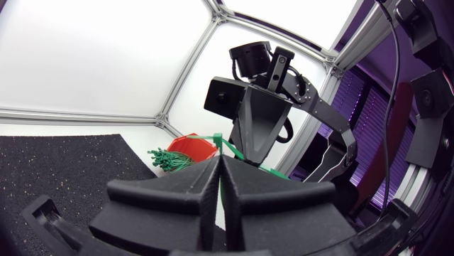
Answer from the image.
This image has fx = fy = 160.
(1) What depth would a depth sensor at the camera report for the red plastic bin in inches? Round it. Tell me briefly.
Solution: Roughly 29 inches.
